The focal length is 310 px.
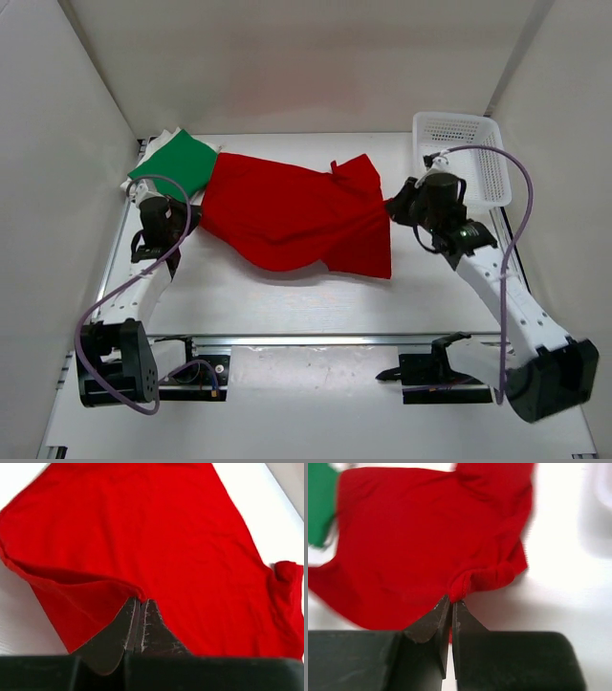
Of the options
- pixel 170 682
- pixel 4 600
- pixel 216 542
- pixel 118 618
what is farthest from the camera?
pixel 216 542

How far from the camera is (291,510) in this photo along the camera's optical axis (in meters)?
0.62

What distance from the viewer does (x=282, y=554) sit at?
1.888ft

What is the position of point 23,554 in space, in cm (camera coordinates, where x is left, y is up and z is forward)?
(10.5, 1.8, 24.9)

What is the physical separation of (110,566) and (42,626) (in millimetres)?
87

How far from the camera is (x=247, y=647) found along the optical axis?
1.578ft

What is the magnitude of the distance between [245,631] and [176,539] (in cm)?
20.0

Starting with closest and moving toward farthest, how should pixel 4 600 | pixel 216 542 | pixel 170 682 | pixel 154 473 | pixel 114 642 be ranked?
pixel 170 682 → pixel 114 642 → pixel 4 600 → pixel 154 473 → pixel 216 542

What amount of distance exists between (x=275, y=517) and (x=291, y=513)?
2.87 inches

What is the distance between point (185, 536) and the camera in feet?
1.28

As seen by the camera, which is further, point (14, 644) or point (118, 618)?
point (14, 644)

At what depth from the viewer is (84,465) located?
0.29 metres

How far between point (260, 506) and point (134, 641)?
19.72 inches

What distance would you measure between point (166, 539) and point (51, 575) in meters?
0.17

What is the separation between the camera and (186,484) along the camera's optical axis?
396 mm

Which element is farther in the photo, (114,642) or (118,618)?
(118,618)

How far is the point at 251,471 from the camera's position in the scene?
51.6cm

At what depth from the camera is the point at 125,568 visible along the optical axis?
320 millimetres

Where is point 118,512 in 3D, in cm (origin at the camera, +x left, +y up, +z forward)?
(3.5, 6.8, 31.9)

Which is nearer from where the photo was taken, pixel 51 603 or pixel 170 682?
pixel 170 682

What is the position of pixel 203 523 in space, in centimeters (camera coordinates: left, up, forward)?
(-7.1, 7.4, 41.6)

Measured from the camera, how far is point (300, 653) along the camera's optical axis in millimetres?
554

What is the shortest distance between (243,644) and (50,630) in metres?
0.32
